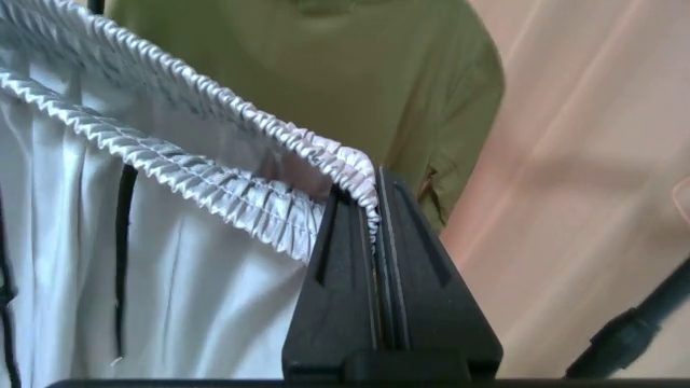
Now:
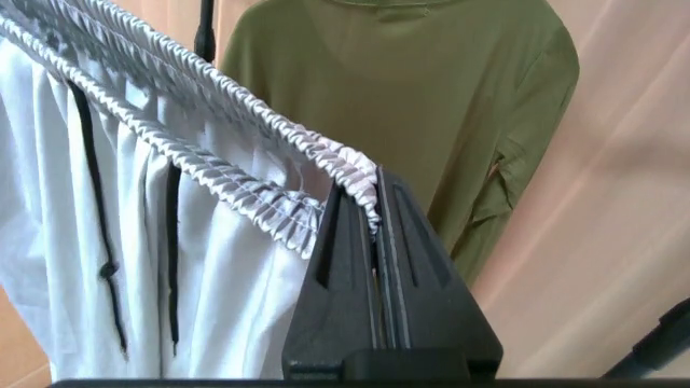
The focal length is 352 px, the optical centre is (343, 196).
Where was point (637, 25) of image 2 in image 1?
[554, 47]
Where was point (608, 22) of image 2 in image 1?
[529, 42]
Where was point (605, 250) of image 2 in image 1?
[530, 265]
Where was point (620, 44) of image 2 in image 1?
[540, 64]
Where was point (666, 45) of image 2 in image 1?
[579, 68]
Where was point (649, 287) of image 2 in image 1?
[568, 299]
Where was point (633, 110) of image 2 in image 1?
[552, 128]
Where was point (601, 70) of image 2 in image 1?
[523, 88]
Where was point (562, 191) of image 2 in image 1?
[490, 207]
